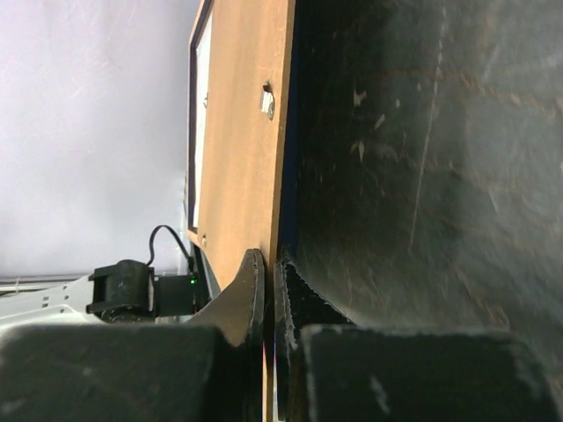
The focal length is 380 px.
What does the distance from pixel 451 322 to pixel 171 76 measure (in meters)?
0.685

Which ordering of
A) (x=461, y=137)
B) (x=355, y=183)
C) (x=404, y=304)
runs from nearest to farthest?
(x=461, y=137) → (x=404, y=304) → (x=355, y=183)

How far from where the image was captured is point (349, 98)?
186 mm

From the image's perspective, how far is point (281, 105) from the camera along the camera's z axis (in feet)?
0.395

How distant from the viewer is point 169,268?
3.083ft

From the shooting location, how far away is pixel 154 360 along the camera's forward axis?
0.104 ft

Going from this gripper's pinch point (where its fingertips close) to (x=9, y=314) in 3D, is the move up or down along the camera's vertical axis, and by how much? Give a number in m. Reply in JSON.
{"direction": "down", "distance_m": 0.123}

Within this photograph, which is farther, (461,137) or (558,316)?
(461,137)

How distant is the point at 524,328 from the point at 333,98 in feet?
0.460

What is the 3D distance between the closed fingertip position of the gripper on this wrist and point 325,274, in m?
0.070

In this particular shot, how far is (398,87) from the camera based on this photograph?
0.498 ft

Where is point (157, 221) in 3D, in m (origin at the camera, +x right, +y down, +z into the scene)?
(-0.281, 0.023, 0.860)

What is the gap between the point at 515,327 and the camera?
0.104 meters

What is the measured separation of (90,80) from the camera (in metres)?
0.657

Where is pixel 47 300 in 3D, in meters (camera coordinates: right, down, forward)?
(-0.321, 0.123, 0.514)

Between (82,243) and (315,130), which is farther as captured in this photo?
(82,243)

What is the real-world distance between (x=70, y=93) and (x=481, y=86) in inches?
28.20

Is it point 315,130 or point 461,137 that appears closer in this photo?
point 461,137

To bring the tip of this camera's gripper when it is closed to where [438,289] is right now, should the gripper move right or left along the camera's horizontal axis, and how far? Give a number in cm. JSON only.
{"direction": "right", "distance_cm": 5.8}

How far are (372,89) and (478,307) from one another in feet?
0.329

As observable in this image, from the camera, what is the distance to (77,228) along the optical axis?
810mm

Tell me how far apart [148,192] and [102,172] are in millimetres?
100

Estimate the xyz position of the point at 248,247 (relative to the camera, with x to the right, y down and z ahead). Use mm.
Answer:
(-14, 15, 159)

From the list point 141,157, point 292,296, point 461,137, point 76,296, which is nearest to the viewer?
point 292,296

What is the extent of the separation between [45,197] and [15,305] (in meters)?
0.307

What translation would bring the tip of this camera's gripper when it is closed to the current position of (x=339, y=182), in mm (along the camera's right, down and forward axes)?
(34, -32, 47)

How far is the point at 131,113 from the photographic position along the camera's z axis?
2.328ft
